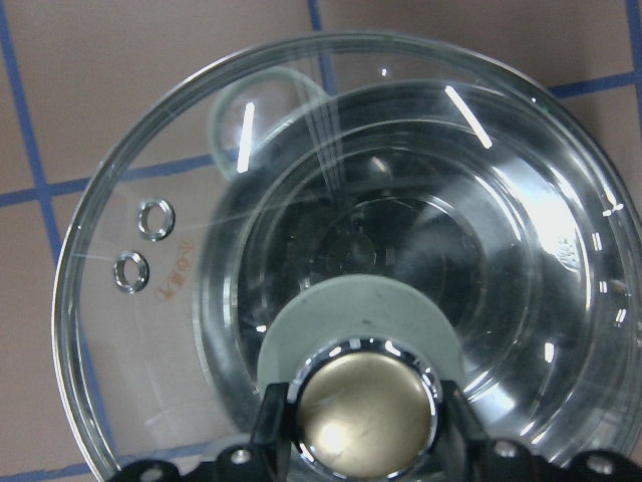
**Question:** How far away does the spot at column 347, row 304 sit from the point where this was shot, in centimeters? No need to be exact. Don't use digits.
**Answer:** sixteen centimetres

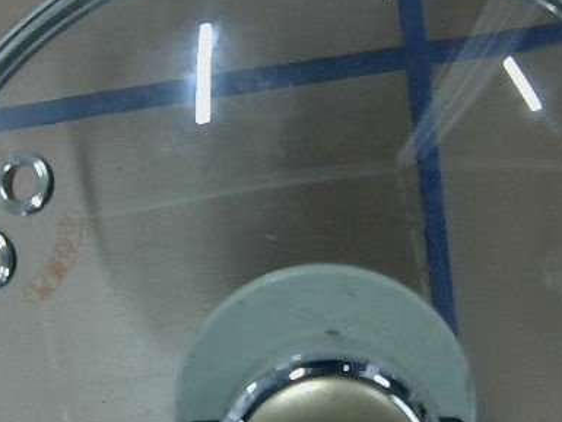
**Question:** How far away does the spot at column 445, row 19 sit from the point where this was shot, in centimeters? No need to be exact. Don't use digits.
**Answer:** twenty-eight centimetres

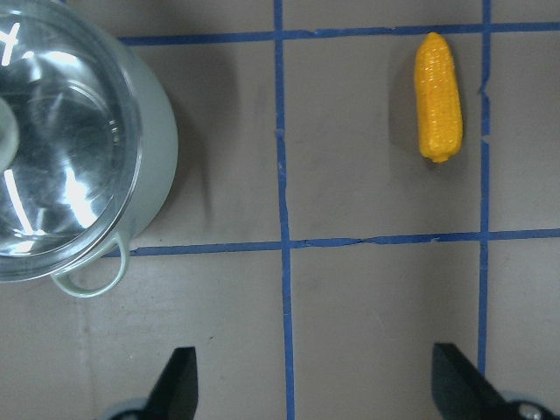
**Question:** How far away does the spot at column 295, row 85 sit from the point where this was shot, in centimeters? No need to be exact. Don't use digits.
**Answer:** forty-six centimetres

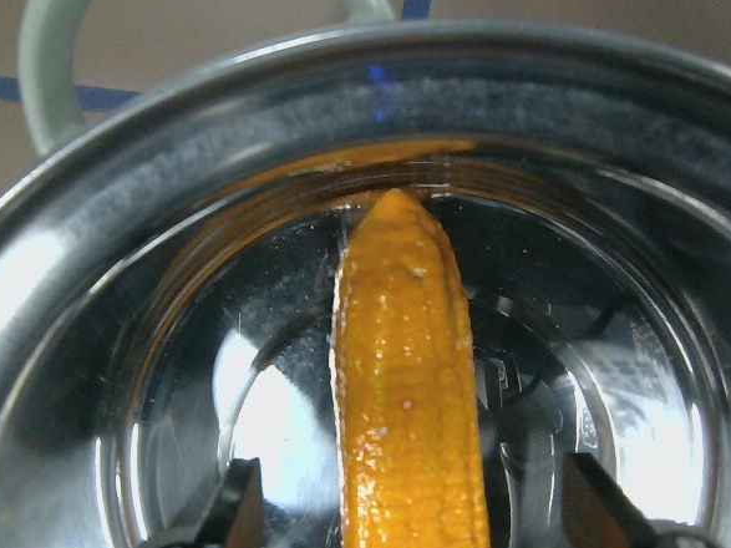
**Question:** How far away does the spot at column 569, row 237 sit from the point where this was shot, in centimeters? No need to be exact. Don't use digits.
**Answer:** eighteen centimetres

